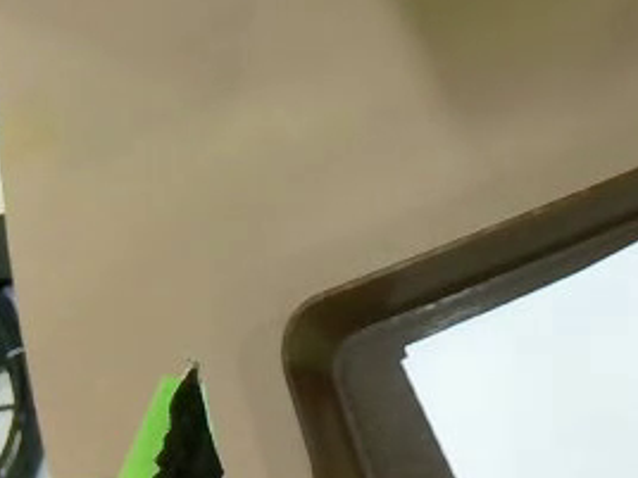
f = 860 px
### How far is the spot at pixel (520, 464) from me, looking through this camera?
The camera is 41.8 cm from the spot at pixel (520, 464).

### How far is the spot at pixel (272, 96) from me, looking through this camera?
The camera is 53.0 cm from the spot at pixel (272, 96).

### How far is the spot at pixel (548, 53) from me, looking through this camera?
The camera is 49.1 cm from the spot at pixel (548, 53).

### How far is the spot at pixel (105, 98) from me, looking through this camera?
The camera is 56.3 cm from the spot at pixel (105, 98).

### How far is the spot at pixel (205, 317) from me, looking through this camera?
The camera is 49.4 cm from the spot at pixel (205, 317).

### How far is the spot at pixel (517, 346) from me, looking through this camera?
The camera is 43.7 cm from the spot at pixel (517, 346).

